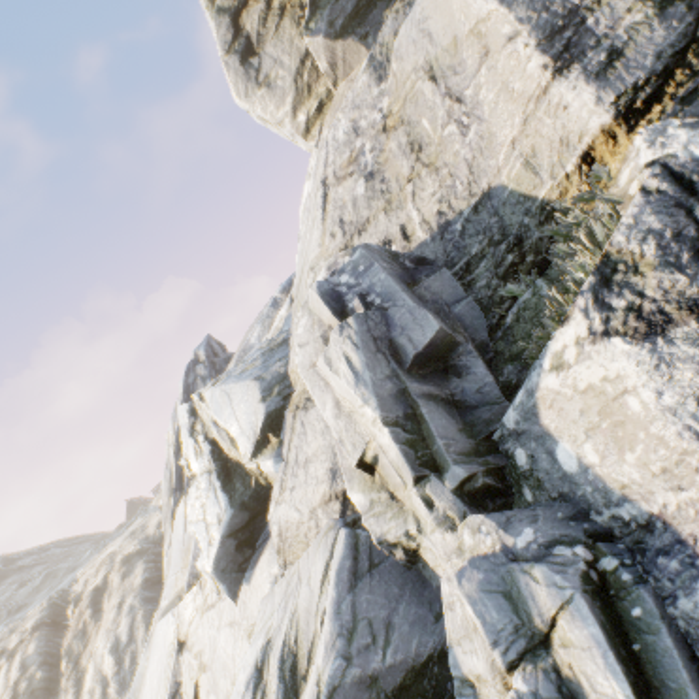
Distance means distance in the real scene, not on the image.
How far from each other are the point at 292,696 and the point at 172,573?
1188 cm

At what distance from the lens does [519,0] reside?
7461mm

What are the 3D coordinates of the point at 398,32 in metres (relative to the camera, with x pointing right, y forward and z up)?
(0.96, 11.46, 6.16)

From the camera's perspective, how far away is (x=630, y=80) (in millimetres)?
6036

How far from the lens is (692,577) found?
4464 millimetres

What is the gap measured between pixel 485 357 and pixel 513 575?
2.75 meters

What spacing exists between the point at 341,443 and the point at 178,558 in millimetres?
13061

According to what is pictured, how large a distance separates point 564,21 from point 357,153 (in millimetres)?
5341

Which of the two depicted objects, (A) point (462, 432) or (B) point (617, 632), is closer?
(B) point (617, 632)

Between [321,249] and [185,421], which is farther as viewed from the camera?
[185,421]

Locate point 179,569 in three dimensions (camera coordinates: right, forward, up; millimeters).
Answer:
(-4877, 17911, -6351)

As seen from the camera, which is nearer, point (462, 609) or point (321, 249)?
point (462, 609)

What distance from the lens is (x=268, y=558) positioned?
11667 millimetres

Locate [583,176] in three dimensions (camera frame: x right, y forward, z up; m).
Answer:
(2.53, 6.36, 1.88)

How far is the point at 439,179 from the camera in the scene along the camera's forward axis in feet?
29.6

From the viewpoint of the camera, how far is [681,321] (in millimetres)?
4803

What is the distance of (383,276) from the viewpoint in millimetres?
7679

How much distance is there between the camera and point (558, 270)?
6.26 metres

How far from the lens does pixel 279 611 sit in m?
9.28

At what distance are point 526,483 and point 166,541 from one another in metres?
17.8

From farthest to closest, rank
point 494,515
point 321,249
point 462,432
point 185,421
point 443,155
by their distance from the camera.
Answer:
point 185,421, point 321,249, point 443,155, point 462,432, point 494,515

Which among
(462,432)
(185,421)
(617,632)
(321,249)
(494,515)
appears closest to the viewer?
(617,632)

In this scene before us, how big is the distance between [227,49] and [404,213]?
999 cm
